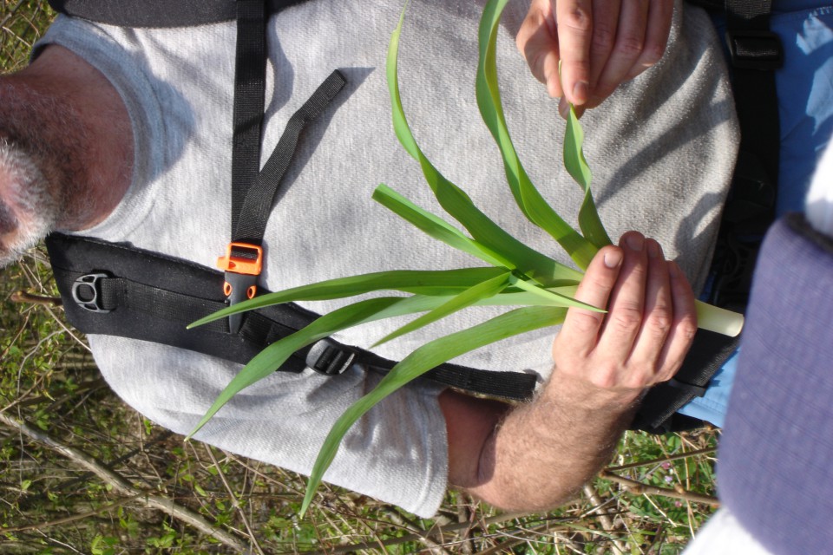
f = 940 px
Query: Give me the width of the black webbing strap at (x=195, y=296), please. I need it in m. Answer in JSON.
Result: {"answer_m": 0.070}
